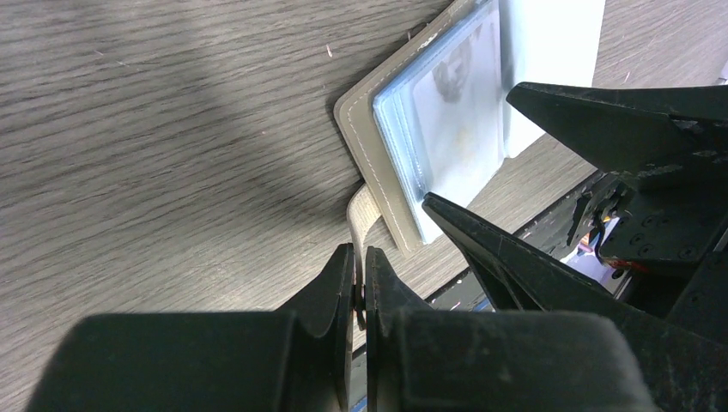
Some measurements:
I need the approach-axis distance from the fingertips to the grey bifold card holder at pixel (x=352, y=111). Answer in a sentence.
=> It's 0.9 inches.
